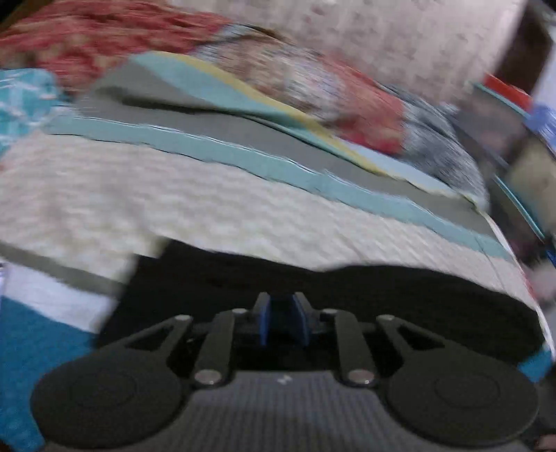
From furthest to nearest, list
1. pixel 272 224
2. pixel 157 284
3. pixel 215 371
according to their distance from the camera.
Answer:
1. pixel 272 224
2. pixel 157 284
3. pixel 215 371

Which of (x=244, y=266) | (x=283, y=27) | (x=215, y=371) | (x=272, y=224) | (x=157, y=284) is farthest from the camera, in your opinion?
(x=283, y=27)

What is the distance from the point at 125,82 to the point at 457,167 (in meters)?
1.094

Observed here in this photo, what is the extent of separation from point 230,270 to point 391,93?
870 millimetres

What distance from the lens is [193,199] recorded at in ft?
1.088

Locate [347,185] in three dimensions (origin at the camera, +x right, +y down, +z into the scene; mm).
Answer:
(133, -111, 523)

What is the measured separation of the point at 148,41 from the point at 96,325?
81.8cm

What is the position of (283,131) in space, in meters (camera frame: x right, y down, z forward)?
(-0.001, -0.251, 0.574)

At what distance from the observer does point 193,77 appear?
1.685 ft

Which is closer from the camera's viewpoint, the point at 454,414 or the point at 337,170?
the point at 454,414

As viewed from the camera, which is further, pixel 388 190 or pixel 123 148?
pixel 388 190

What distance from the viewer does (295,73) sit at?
1.930 feet

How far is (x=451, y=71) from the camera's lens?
1.027 meters

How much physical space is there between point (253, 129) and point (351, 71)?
20.09 inches

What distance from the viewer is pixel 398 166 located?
0.677 meters

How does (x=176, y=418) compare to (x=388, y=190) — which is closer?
(x=176, y=418)

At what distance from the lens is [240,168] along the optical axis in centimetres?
43.0

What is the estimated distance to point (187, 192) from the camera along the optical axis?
339 mm

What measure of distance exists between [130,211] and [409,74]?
1.499 metres

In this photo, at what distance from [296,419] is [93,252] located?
0.263 meters

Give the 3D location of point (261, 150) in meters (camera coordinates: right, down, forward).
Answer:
(-0.044, -0.173, 0.492)

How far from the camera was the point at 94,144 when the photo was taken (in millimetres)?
347

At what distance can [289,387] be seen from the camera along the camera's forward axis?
0.181ft
